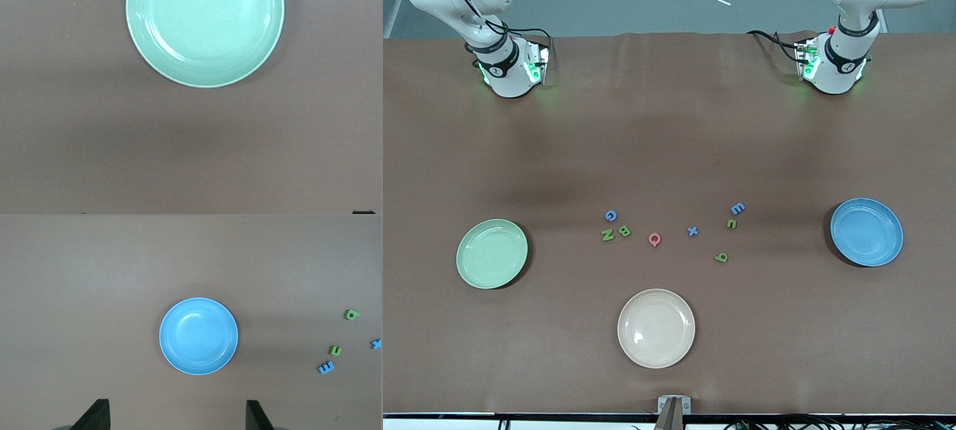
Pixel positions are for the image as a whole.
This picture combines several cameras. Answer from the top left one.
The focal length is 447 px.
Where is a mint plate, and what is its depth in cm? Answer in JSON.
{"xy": [204, 6], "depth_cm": 57.6}
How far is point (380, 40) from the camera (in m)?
0.578
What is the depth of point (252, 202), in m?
0.611
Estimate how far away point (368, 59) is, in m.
0.582
